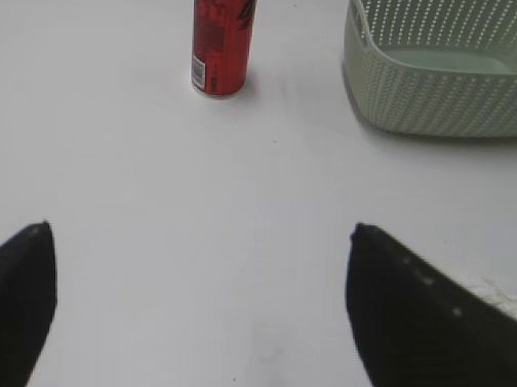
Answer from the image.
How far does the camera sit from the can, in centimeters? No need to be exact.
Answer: about 44 cm
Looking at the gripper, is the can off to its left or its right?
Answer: right
